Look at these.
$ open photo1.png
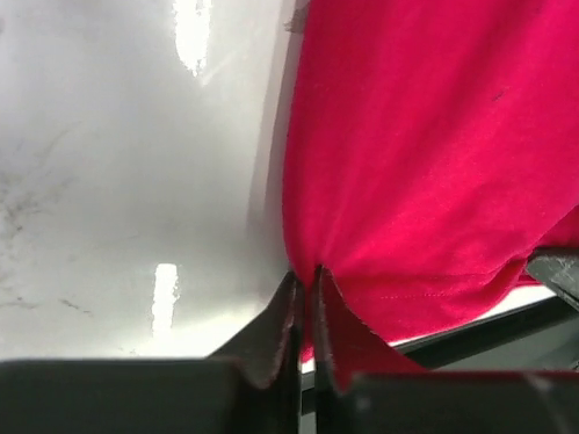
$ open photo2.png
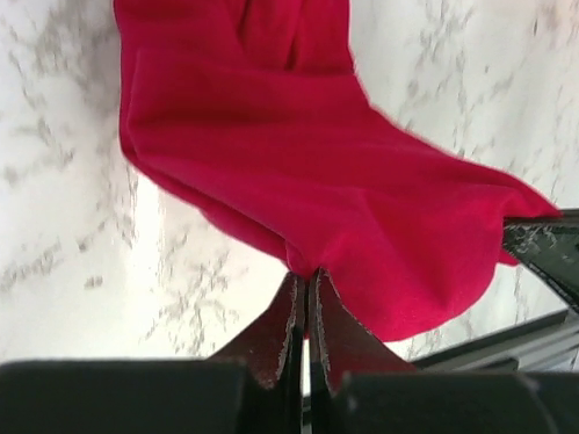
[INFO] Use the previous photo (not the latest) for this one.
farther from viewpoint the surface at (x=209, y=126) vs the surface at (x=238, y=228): The surface at (x=238, y=228).
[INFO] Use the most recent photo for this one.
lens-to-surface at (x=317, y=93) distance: 0.283 meters.
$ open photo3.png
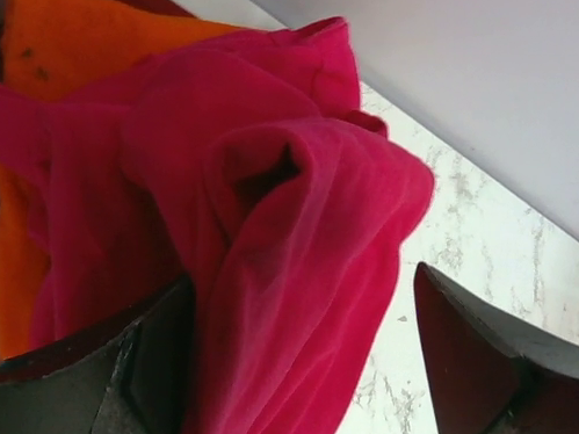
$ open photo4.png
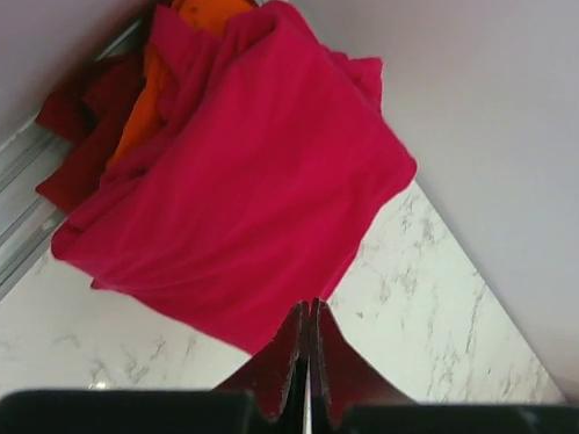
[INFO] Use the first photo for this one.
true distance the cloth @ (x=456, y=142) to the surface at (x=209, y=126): 0.079 meters.
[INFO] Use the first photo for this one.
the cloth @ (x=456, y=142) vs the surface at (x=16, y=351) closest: The surface at (x=16, y=351).
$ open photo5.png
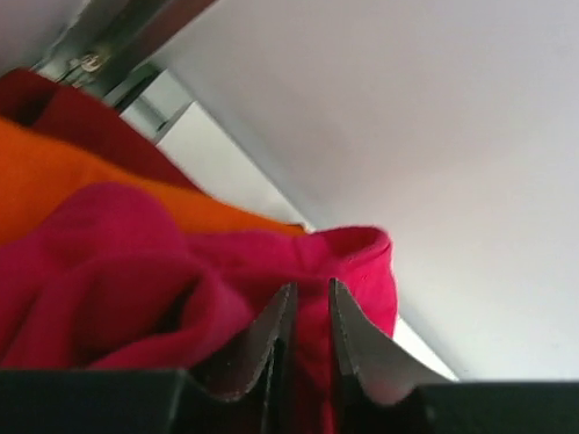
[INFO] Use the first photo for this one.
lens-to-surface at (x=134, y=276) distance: 0.120 meters.
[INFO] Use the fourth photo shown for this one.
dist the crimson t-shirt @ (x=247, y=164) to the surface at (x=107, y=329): 0.176 meters.
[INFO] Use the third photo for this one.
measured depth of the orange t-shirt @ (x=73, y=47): 0.187 meters.
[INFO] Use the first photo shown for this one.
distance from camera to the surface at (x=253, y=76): 0.101 meters.
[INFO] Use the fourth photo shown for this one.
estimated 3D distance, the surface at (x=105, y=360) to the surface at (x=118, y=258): 0.137 meters.
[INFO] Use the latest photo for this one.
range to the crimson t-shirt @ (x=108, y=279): 0.118 meters.
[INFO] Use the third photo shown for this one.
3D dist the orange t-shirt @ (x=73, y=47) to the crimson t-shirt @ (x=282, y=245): 0.133 meters.
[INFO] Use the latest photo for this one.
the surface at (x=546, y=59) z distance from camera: 0.147 meters.
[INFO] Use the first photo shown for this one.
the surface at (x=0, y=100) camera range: 0.083 meters.
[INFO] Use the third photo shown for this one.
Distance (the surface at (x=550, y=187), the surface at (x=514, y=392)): 0.456 meters.
